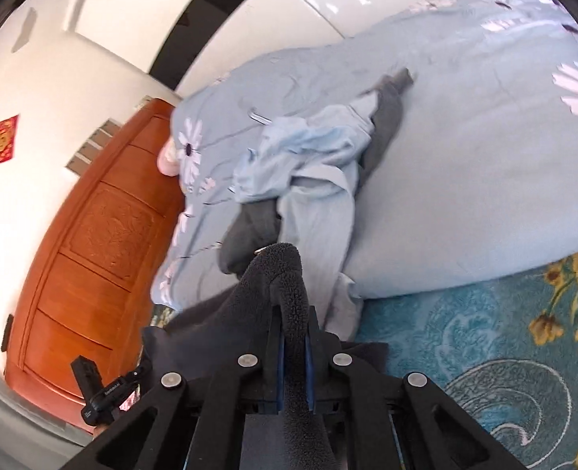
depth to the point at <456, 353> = 14.4 centimetres
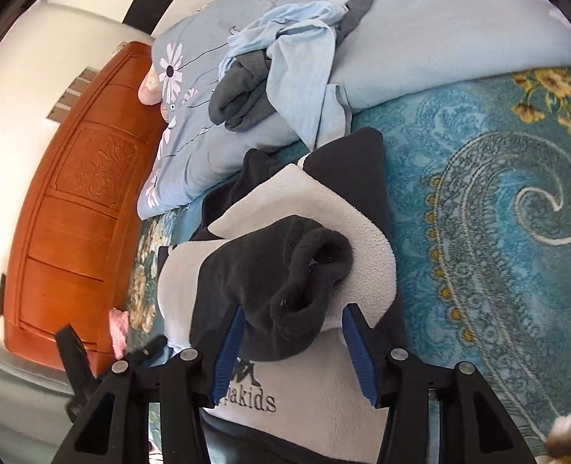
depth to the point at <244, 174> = 29.2 centimetres
